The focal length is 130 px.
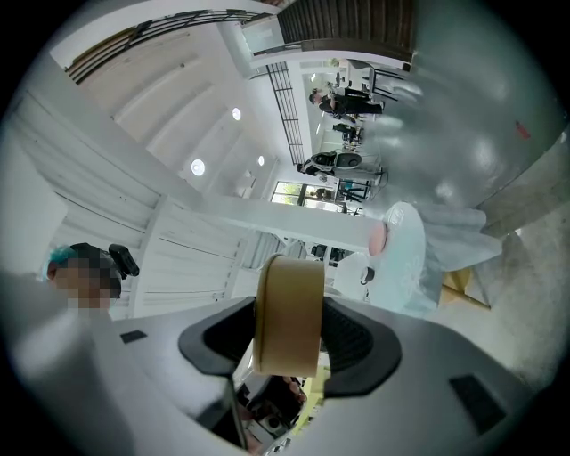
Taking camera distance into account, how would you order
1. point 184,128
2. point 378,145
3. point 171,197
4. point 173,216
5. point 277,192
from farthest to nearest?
point 277,192 → point 184,128 → point 378,145 → point 173,216 → point 171,197

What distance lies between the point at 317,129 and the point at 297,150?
1.43 metres

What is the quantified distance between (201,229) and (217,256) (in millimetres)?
670

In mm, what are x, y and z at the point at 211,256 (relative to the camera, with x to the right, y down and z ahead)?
(-1346, 441, 2185)

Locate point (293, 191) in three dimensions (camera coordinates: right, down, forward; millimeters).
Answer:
(310, -1990, 6628)

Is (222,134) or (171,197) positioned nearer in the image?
(171,197)

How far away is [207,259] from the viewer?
82.97 inches

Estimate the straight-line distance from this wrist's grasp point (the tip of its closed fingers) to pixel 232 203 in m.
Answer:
1.38

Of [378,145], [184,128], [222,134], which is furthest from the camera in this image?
[222,134]

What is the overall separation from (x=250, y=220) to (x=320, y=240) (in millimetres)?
650

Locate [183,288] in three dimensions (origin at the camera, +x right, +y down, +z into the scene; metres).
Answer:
(-1.580, 0.862, 1.647)

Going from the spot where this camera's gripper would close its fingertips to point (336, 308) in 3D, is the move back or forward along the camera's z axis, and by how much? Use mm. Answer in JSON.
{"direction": "back", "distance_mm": 26}

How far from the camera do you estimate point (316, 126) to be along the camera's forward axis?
4952 millimetres

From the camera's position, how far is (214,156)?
4.27 metres

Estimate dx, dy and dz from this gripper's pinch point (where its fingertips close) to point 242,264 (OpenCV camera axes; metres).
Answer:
(-0.479, 0.314, 1.294)

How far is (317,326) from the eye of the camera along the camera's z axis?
9.3 centimetres

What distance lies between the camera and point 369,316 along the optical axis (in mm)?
64

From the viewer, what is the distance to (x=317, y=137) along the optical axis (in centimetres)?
553.0

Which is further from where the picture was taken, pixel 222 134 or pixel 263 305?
pixel 222 134

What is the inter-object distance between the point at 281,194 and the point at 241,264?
19.191 ft

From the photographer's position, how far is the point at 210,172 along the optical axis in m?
4.28

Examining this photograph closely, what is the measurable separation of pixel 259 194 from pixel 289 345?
22.574 feet

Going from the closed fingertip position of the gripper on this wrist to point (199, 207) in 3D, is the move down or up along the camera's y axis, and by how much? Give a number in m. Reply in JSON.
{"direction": "up", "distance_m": 0.331}

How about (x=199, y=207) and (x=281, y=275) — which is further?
(x=199, y=207)

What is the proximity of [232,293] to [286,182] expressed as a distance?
19.449 ft

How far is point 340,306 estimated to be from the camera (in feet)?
0.27

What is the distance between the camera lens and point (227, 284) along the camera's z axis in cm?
268.6
